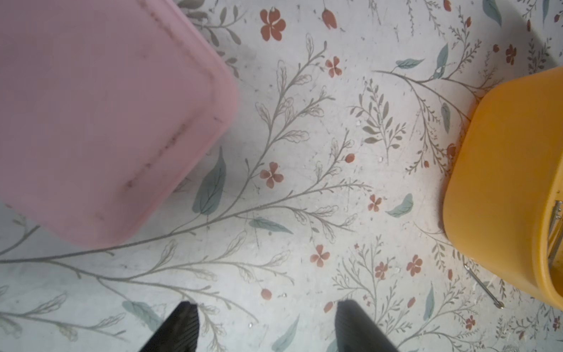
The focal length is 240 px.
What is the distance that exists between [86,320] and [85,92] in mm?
99

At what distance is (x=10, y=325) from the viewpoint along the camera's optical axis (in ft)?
0.310

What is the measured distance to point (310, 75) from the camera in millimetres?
148

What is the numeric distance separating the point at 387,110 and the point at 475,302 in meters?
0.202

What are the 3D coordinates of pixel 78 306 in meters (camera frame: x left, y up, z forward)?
(0.096, -0.057, 0.105)

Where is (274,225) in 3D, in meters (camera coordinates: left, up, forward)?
(0.004, -0.028, 0.146)

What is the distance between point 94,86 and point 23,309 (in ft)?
0.324

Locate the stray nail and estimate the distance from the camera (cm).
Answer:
(482, 285), 24.4 cm

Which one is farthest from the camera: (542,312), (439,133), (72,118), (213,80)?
(542,312)

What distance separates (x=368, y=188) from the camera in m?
0.175

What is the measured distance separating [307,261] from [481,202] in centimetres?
12.7

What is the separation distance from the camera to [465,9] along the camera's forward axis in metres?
0.202

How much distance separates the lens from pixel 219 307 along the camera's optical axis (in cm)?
13.4

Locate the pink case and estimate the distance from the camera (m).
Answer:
[52, 93], 0.073 m

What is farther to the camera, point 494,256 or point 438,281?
point 438,281

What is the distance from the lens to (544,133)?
15.8 centimetres

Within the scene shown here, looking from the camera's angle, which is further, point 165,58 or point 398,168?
point 398,168

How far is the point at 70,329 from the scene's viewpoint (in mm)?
104

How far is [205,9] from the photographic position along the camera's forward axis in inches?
4.71
